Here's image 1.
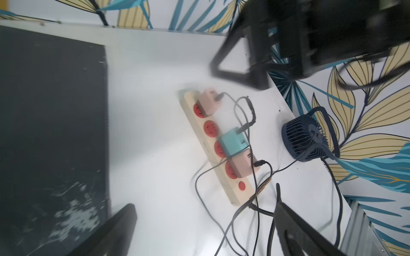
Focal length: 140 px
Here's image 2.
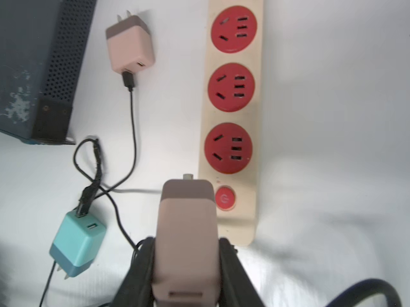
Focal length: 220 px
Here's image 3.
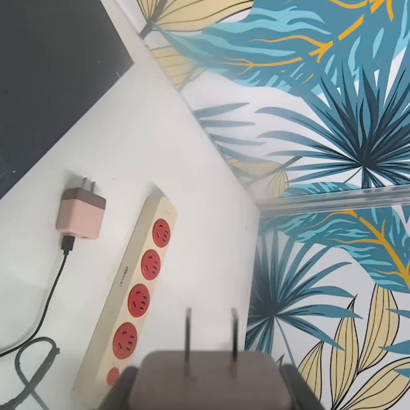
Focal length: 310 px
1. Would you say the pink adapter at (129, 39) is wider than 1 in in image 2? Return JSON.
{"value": true}
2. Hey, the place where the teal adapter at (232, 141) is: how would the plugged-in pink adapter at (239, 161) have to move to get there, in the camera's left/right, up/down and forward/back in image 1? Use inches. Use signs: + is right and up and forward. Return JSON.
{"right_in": -0.5, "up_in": 1.3, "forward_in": 0.1}
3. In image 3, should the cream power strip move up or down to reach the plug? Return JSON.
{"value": "up"}
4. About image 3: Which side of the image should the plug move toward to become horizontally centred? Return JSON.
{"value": "right"}
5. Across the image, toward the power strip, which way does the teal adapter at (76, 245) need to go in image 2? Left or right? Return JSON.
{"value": "right"}
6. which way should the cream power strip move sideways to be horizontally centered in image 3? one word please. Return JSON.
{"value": "right"}
